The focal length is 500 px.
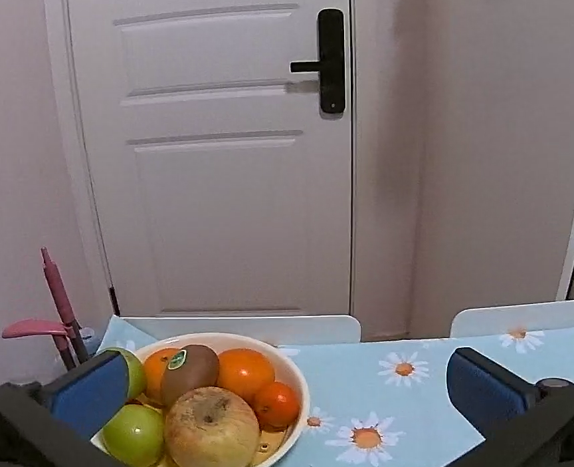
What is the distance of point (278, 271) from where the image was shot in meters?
1.51

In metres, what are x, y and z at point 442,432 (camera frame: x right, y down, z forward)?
(0.142, 0.181, 0.413)

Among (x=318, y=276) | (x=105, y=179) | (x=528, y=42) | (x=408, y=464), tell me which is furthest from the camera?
(x=318, y=276)

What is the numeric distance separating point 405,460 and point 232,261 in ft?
3.75

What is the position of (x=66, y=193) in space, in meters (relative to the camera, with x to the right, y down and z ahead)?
(-0.642, -0.118, 1.342)

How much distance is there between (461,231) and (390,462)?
73.7 centimetres

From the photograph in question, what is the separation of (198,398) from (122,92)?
112.2 cm

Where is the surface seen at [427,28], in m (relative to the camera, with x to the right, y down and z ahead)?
(0.362, -0.528, 1.170)

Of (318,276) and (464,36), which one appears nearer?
(464,36)

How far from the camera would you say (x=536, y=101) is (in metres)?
0.63

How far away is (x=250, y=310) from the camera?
1.57 m

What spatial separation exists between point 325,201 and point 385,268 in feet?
0.96

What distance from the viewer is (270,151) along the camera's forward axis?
4.425ft

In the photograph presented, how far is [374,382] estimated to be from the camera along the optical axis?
0.48m

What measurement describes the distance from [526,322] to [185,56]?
3.505 ft

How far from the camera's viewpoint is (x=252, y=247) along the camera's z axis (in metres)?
1.47

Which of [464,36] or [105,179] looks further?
[105,179]

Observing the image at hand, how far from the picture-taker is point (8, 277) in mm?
1036

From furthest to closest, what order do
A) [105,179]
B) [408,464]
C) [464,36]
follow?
[105,179]
[464,36]
[408,464]

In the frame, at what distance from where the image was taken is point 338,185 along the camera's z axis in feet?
4.54

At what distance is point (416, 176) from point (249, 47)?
583mm

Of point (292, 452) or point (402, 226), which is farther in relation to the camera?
point (402, 226)

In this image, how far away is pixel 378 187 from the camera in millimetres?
1387
